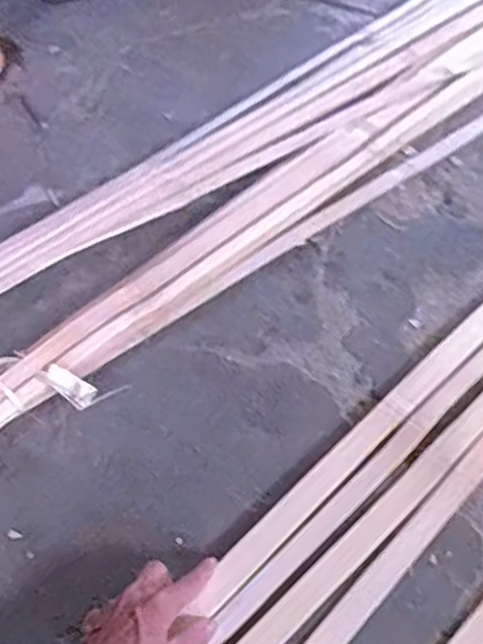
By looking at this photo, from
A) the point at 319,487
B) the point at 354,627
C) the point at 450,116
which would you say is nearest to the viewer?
the point at 354,627

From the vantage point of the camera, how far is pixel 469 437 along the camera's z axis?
2.281 ft

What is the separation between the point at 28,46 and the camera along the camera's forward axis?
1.126m

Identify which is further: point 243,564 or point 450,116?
point 450,116

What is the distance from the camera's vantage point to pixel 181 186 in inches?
35.51

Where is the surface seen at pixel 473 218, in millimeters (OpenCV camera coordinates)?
(287, -124, 901)

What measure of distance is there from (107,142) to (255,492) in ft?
1.833

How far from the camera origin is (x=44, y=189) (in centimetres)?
93.7

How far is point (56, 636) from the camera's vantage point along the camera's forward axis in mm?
579

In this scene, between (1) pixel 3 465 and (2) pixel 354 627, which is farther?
(1) pixel 3 465

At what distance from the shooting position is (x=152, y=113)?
1033 millimetres

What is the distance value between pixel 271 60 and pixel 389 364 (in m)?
0.554

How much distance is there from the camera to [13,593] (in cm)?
60.6

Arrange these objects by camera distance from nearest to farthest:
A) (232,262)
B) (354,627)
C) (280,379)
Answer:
(354,627), (280,379), (232,262)

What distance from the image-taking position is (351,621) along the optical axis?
0.579 metres

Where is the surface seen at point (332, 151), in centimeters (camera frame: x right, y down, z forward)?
(11.8, -21.7, 95.1)

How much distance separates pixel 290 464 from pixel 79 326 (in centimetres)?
27.1

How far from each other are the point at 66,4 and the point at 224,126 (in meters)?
0.440

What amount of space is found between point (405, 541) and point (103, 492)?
0.290 m

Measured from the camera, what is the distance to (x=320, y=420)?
2.342 ft

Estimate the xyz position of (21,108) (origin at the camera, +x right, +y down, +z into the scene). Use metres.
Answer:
(-0.327, -0.310, 1.066)

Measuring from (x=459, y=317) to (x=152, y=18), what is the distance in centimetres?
74.8
